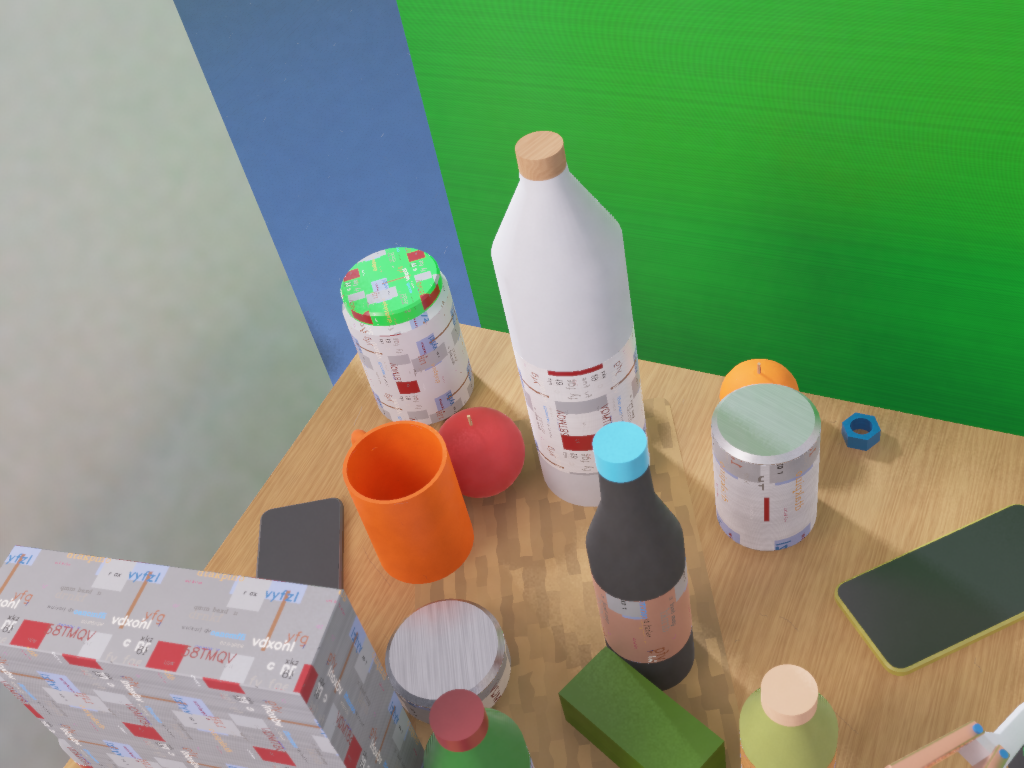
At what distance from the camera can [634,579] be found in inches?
26.06

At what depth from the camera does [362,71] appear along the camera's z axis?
296.5 centimetres

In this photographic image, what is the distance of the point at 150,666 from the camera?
532 mm

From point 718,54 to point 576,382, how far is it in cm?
32.5

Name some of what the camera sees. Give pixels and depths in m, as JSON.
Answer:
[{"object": "can", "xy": [447, 655], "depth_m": 0.767}]

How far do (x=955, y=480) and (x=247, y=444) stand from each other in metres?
0.67

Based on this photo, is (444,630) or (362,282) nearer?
(444,630)

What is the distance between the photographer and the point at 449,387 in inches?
37.09

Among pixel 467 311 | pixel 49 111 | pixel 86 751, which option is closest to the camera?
pixel 86 751

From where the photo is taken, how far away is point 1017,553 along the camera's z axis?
2.554 ft

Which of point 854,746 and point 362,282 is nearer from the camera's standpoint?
point 854,746

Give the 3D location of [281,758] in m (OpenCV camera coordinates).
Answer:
(-0.119, 0.194, 0.577)

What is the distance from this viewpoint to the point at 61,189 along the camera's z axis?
0.85 m

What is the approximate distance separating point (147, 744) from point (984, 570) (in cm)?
55.7

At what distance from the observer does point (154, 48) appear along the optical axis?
908 mm

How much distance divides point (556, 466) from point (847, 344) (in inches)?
15.06

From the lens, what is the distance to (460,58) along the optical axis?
1.02 metres

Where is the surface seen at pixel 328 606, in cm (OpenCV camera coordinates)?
(-8.9, 10.8, 53.9)
